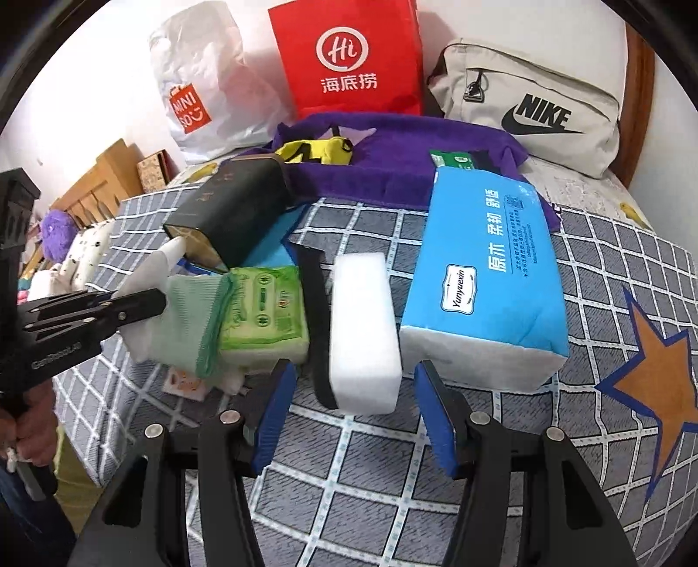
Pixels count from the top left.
the blue tissue pack seen at (484, 279) distance to camera = 121 mm
depth at the green wipes pack seen at (262, 310) = 163 mm
the black strip seen at (319, 327) → the blue tissue pack seen at (484, 279) length = 113 mm
